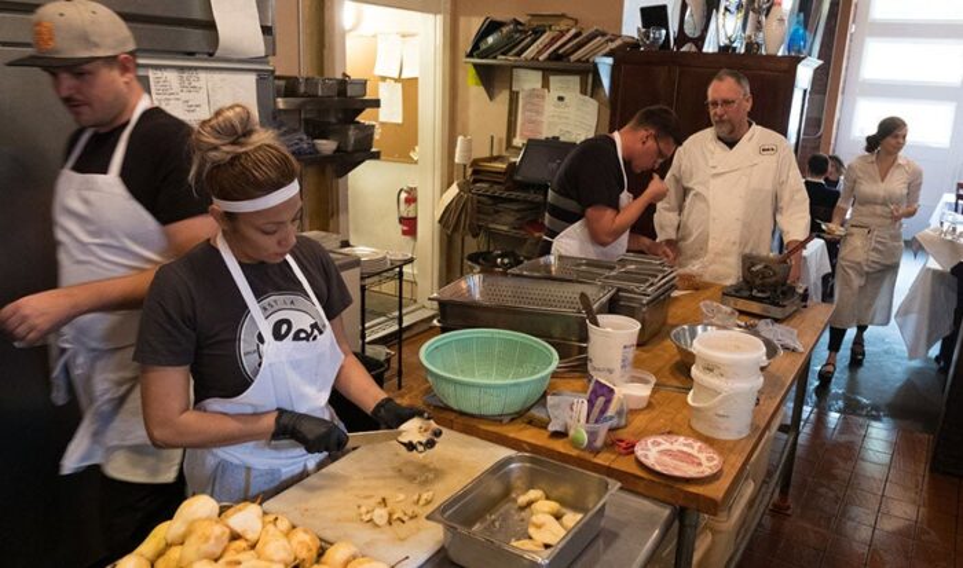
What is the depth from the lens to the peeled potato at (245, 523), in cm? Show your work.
Edge pixels: (221, 517), (263, 517)
Real size parallel to the image plane ~ 6.8 cm
Size in pixels = 263 - 221 = 42 px
Focal length ~ 740 px
Depth = focal length * real size / size in pixels = 740 * 6.8 / 42 = 119.8 cm
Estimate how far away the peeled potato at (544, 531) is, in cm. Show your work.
Edge pixels: (527, 531), (566, 531)
Real size parallel to the image plane ~ 6.6 cm
Size in pixels = 566 - 527 = 39 px
Depth = focal length * real size / size in pixels = 740 * 6.6 / 39 = 125.2 cm
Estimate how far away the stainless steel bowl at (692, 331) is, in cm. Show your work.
Edge pixels: (674, 346), (778, 345)
Real size parallel to the image plane ~ 29.6 cm
Size in pixels = sqrt((778 - 674)**2 + (346 - 345)**2) = 104 px
Depth = focal length * real size / size in pixels = 740 * 29.6 / 104 = 210.6 cm
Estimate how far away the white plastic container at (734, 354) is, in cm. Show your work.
Edge pixels: (692, 351), (766, 355)
Real size parallel to the image plane ~ 16.2 cm
Size in pixels = sqrt((766 - 692)**2 + (355 - 351)**2) = 74 px
Depth = focal length * real size / size in pixels = 740 * 16.2 / 74 = 162.0 cm
